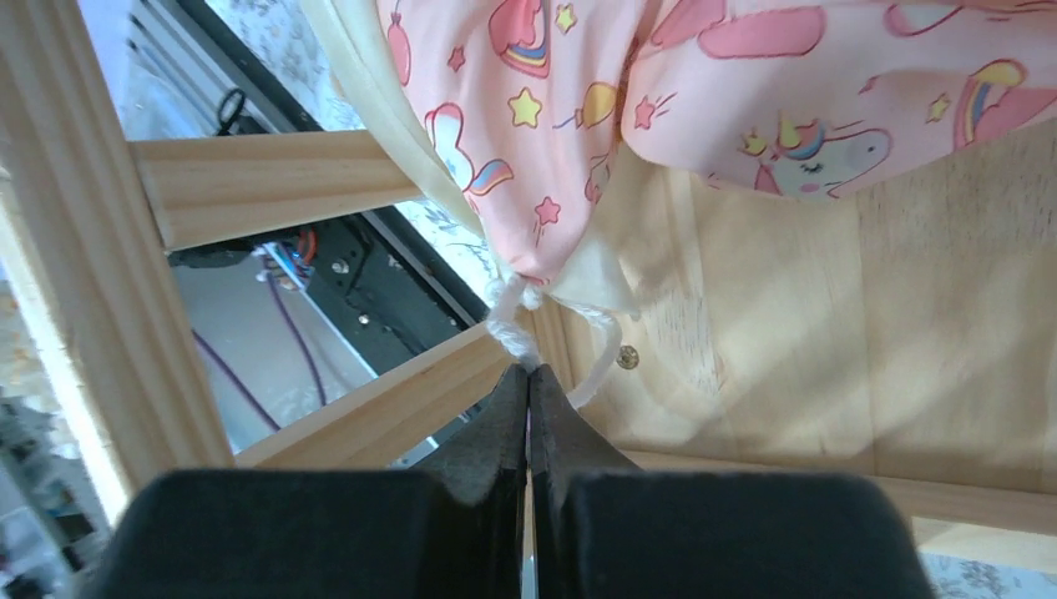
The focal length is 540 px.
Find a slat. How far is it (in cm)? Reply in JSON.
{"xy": [247, 184], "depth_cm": 14.1}
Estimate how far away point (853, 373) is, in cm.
21.9
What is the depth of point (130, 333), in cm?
12.1
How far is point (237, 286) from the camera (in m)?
0.623
